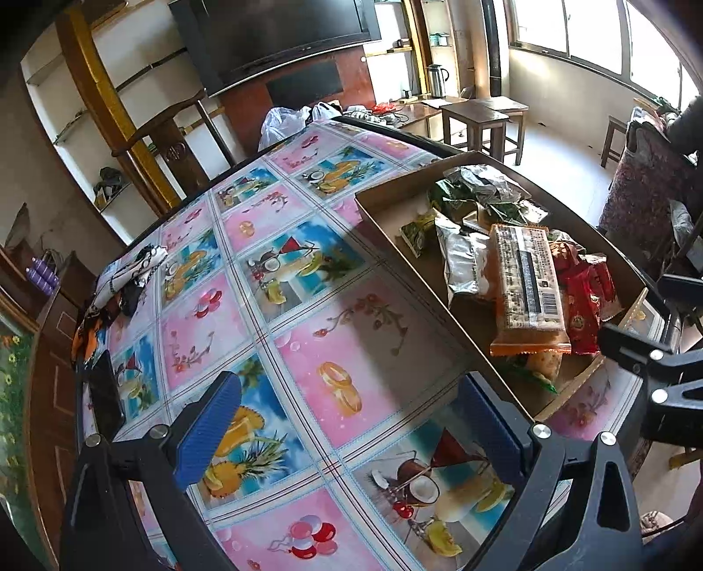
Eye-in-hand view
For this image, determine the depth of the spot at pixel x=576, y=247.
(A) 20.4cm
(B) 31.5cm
A

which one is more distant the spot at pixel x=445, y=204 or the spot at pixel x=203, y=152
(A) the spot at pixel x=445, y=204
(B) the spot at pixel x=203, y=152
B

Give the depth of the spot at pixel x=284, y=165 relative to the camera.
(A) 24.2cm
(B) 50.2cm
B

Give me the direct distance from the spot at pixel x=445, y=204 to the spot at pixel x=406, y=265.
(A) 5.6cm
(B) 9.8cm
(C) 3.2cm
B

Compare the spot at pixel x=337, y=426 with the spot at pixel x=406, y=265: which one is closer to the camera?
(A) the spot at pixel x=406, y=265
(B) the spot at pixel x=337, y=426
B

